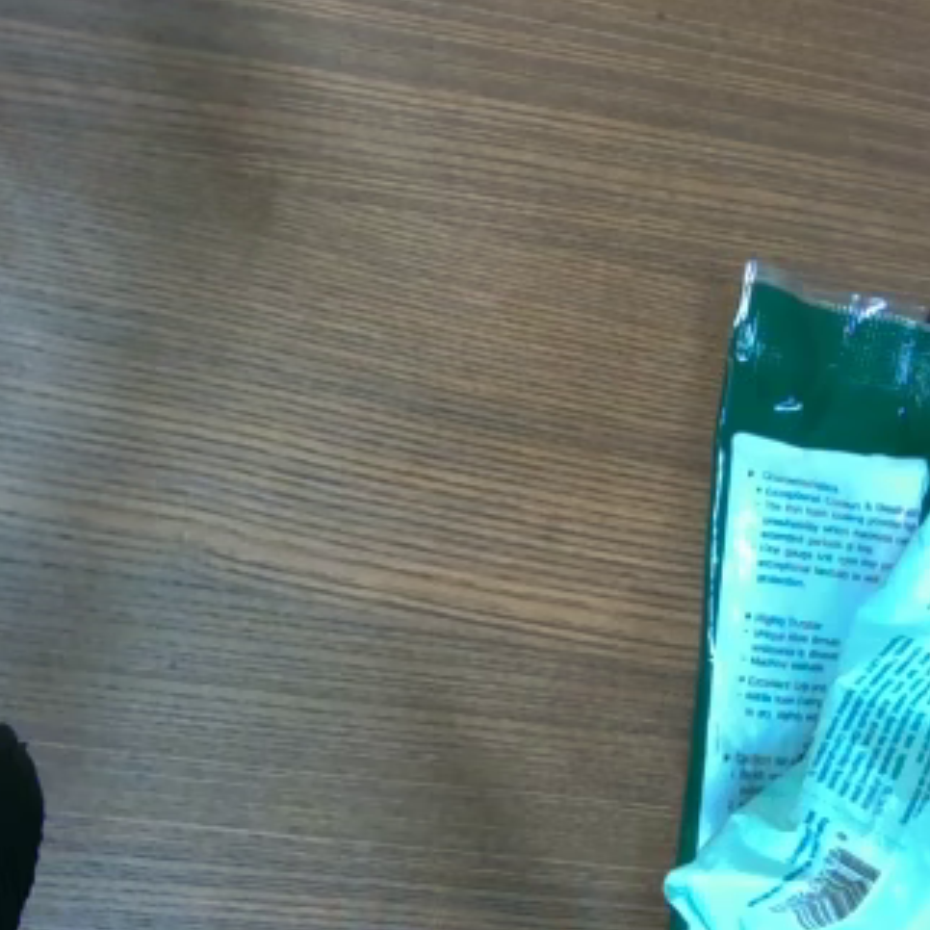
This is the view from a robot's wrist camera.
**Question:** Fingertips: closer than 40 cm to the green packet? Yes or no?
**Answer:** yes

